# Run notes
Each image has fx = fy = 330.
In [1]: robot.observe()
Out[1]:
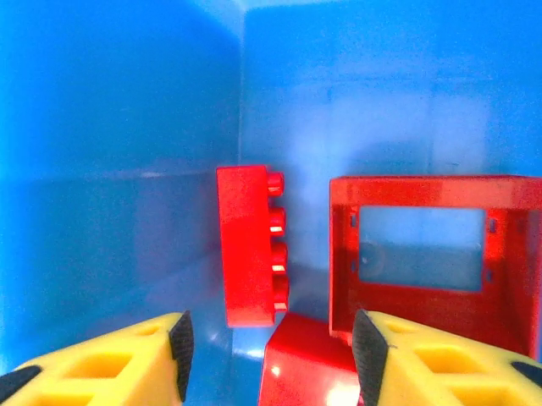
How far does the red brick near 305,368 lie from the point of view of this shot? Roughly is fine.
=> ~124 millimetres
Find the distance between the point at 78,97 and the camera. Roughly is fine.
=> ~77 millimetres
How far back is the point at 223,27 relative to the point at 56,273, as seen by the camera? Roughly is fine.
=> ~60 millimetres
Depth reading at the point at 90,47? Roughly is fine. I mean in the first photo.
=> ~78 millimetres
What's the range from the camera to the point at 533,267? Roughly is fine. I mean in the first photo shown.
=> ~101 millimetres
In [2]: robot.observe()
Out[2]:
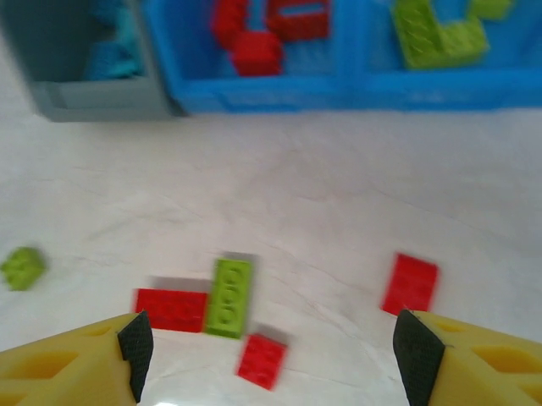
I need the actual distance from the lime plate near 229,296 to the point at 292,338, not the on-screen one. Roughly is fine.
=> ~61 millimetres
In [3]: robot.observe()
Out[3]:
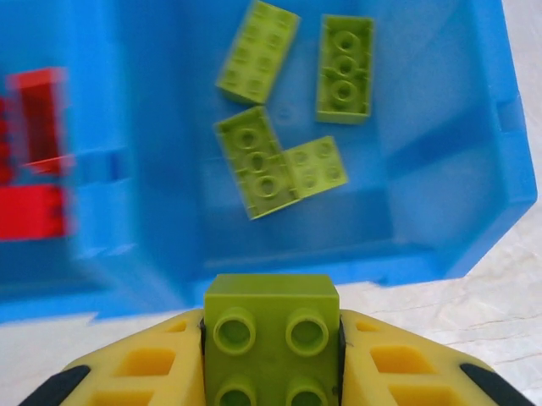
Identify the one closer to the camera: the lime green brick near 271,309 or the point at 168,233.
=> The lime green brick near 271,309
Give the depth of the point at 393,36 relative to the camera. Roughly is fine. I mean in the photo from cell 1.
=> ~129 millimetres
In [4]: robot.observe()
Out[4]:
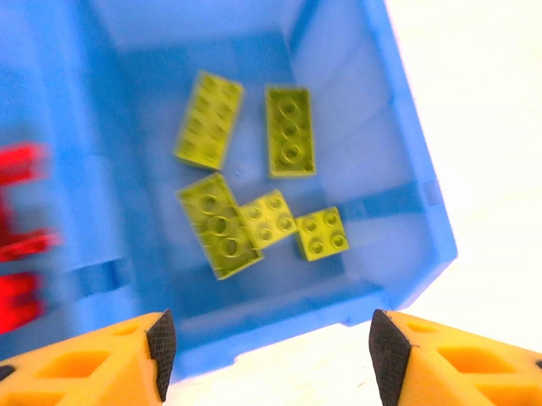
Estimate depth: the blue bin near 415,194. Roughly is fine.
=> ~158 millimetres
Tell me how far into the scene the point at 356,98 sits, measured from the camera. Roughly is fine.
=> ~187 millimetres
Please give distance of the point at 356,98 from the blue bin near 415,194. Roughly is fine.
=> ~65 millimetres
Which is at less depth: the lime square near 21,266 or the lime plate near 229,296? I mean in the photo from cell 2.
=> The lime plate
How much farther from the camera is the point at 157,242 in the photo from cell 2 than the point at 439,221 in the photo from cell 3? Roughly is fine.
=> 156 millimetres
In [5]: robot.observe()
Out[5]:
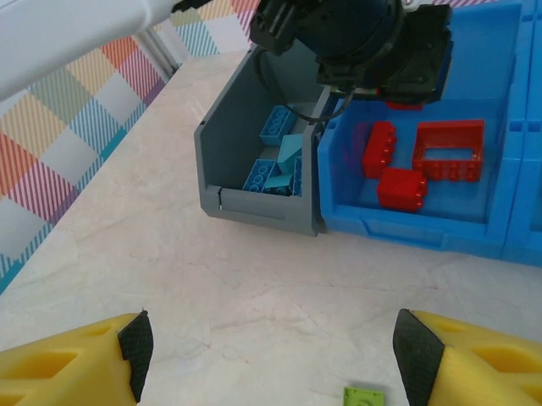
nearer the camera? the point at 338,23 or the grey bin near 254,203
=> The point at 338,23
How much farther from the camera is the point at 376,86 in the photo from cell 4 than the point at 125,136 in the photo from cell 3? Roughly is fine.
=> 48 millimetres
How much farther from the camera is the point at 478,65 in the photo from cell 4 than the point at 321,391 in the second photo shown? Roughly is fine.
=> 48 millimetres
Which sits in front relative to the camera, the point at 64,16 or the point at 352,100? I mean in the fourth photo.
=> The point at 64,16
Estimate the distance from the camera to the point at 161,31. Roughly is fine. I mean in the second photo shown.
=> ~256 millimetres
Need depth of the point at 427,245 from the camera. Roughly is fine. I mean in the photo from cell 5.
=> ~301 millimetres
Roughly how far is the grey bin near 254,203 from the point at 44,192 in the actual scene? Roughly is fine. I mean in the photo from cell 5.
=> ~503 millimetres
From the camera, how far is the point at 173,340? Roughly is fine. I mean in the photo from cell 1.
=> ~76 millimetres
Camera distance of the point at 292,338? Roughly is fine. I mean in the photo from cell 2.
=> ~267 millimetres
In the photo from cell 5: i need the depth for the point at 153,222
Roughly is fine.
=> ~506 millimetres
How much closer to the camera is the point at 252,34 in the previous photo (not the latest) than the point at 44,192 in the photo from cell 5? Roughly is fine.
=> 385 millimetres
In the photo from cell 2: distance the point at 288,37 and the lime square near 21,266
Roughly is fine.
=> ~351 millimetres
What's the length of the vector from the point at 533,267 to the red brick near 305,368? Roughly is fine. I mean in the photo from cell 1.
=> ~82 millimetres
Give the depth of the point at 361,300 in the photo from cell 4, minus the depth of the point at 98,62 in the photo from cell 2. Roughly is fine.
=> -165 millimetres
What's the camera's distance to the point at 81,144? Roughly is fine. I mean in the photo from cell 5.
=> ~693 millimetres
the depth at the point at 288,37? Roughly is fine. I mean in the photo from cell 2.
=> ~332 millimetres
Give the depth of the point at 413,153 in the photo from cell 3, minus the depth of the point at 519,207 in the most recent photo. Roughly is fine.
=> -53 millimetres
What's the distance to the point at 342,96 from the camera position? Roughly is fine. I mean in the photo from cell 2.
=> ~262 millimetres
